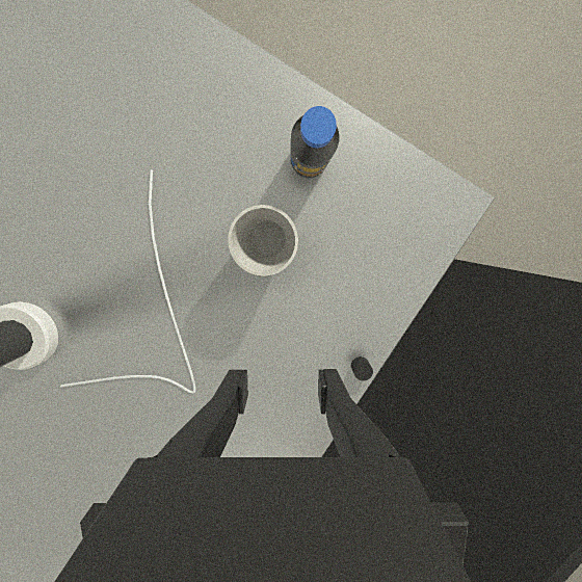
The z-distance from the camera to pixel (385,62) is 1180 mm.
Of the bottle @ (314,141) and the cap @ (362,368), the camera is farther from the cap.
Measured from the camera, the cup @ (263,240) is 411 mm away.
Between pixel (23,558) and pixel (530,573), the more distant from the lens is pixel (23,558).
